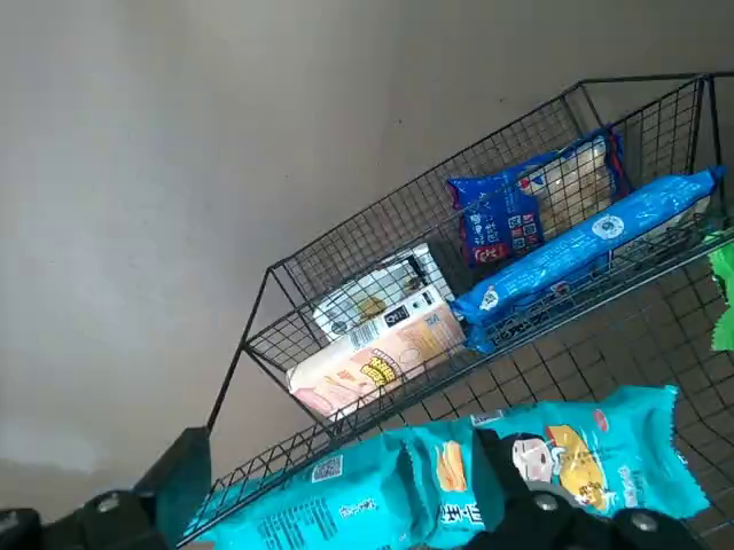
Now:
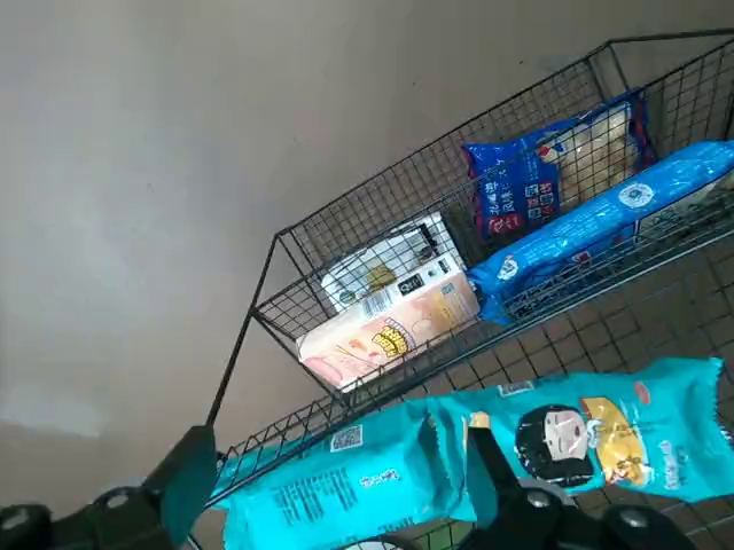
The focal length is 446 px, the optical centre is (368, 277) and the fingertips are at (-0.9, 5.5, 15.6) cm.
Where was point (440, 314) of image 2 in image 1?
[426, 344]
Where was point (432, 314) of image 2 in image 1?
[419, 344]
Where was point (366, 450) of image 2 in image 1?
[344, 480]
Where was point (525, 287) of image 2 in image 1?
[507, 316]
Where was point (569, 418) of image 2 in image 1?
[535, 446]
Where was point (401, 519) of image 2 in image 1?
[380, 547]
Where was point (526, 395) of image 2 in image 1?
[496, 424]
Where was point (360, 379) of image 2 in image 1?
[340, 411]
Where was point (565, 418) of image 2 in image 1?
[532, 446]
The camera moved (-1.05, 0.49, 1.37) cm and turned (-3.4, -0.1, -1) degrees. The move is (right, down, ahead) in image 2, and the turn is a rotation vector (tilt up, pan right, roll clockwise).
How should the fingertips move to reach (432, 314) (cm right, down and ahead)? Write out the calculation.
Same point in image 1: (419, 344)
Lens distortion: small
With the camera's turn undone = (419, 344) rotated by (3.4, 0.1, 1) degrees = (418, 318)
Parallax in x = 418 − 432 = -14 px
Pixels from centre = 418 − 368 = 50 px
Depth = (focal length × move right − pixels from centre × move ahead) ÷ parallax = (446 × (-1.05) − 50 × 1.37) ÷ (-14) = (-468.3 − 68.5) ÷ (-14) = -536.8 ÷ (-14) = 38.3 cm
Right of the camera = (x − centre x) × depth ÷ focal length = (432 − 368) × 38.3 ÷ 446 = 5.5 cm
Down from the camera = (y − centre y) × depth ÷ focal length = (314 − 277) × 38.3 ÷ 446 = 3.2 cm
From the fingertips = (right, down, depth) − fingertips = (5.5, 3.2, 38.3) − (-0.9, 5.5, 15.6) = (6.4, -2.3, 22.7) cm
Is that point where the fingertips would close? no
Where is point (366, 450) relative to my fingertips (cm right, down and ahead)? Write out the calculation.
Same point in image 1: (344, 480)
Lens distortion: small
With the camera's turn undone = (344, 480) rotated by (3.4, 0.1, 1) degrees = (342, 448)
Parallax in x = 342 − 366 = -24 px
Pixels from centre = 342 − 368 = -26 px
Depth = (focal length × move right − pixels from centre × move ahead) ÷ parallax = (446 × (-1.05) − (-26) × 1.37) ÷ (-24) = (-468.3 − (-35.62)) ÷ (-24) = -432.68 ÷ (-24) = 18.0 cm
Right of the camera = (x − centre x) × depth ÷ focal length = (366 − 368) × 18.0 ÷ 446 = -0.1 cm
Down from the camera = (y − centre y) × depth ÷ focal length = (450 − 277) × 18.0 ÷ 446 = 7.0 cm
From the fingertips = (right, down, depth) − fingertips = (-0.1, 7.0, 18.0) − (-0.9, 5.5, 15.6) = (0.8, 1.5, 2.4) cm
Is that point where the fingertips would close? no
